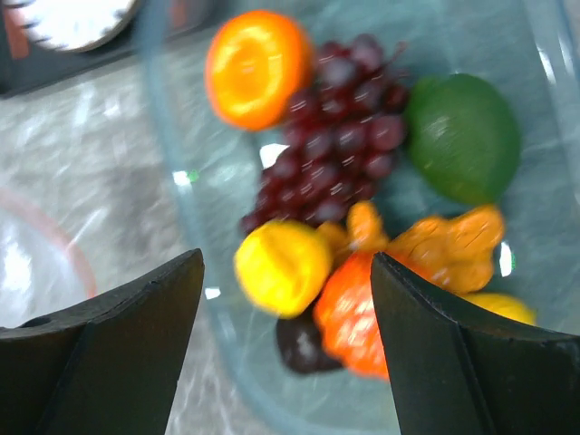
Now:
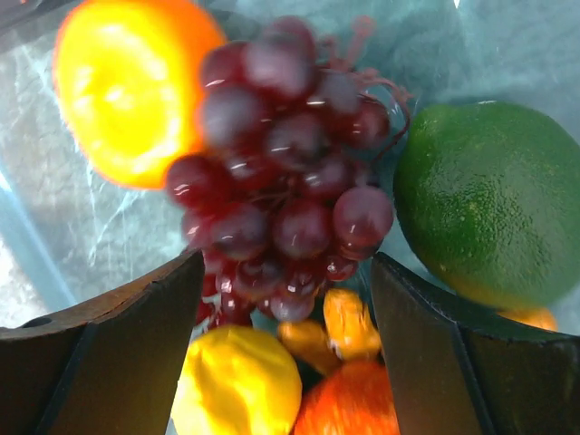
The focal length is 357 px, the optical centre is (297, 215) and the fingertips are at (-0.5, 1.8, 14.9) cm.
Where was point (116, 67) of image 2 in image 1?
[247, 50]
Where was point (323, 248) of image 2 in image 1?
[362, 148]
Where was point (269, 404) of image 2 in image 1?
[311, 258]
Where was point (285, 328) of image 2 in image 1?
[323, 226]
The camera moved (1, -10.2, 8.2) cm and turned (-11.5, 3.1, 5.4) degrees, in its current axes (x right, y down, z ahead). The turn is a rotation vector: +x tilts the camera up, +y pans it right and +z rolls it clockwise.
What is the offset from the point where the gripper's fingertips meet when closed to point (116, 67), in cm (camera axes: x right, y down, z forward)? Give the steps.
Same point in image 1: (247, 50)
Lens distortion: small
Corrected for the turn = (247, 50) rotated by (11.5, -3.1, -5.4) degrees = (198, -42)
Parallax in y = -42 − 67 = -109 px
Pixels from centre = -42 − 215 = -257 px
Depth = (focal length × move down − pixels from centre × move ahead) / parallax = (357 × (-10.2) − (-257) × 8.2) / (-109) = (-3641.4 − (-2107.4)) / (-109) = -1534 / (-109) = 14.1 cm
Right of the camera = (x − centre x) × depth / focal length = (116 − 297) × 14.1 / 357 = -7.1 cm
Down from the camera = (y − centre y) × depth / focal length = (67 − 215) × 14.1 / 357 = -5.8 cm
From the fingertips = (right, down, depth) − fingertips = (-7.1, -5.8, 14.1) − (-0.5, 1.8, 14.9) = (-6.6, -7.6, -0.8) cm
Between the fingers? no
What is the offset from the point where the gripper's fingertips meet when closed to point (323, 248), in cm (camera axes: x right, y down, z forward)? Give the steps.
Same point in image 1: (362, 148)
Lens distortion: small
Corrected for the turn = (362, 148) rotated by (11.5, -3.1, -5.4) degrees = (335, 65)
Parallax in y = 65 − 248 = -183 px
Pixels from centre = 65 − 215 = -150 px
Depth = (focal length × move down − pixels from centre × move ahead) / parallax = (357 × (-10.2) − (-150) × 8.2) / (-183) = (-3641.4 − (-1230)) / (-183) = -2411.4 / (-183) = 13.2 cm
Right of the camera = (x − centre x) × depth / focal length = (323 − 297) × 13.2 / 357 = 1.0 cm
Down from the camera = (y − centre y) × depth / focal length = (248 − 215) × 13.2 / 357 = 1.2 cm
From the fingertips = (right, down, depth) − fingertips = (1.0, 1.2, 13.2) − (-0.5, 1.8, 14.9) = (1.5, -0.6, -1.7) cm
Between the fingers? maybe
